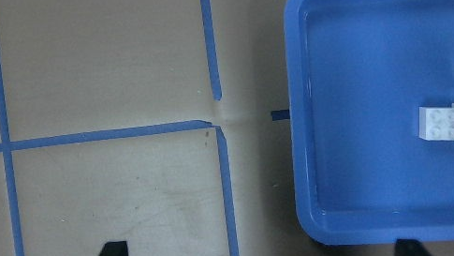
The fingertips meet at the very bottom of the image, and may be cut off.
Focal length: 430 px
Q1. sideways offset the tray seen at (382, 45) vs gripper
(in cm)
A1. 14.8 centimetres to the right

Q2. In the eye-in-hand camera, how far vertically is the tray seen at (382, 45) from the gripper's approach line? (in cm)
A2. 7.1 centimetres up

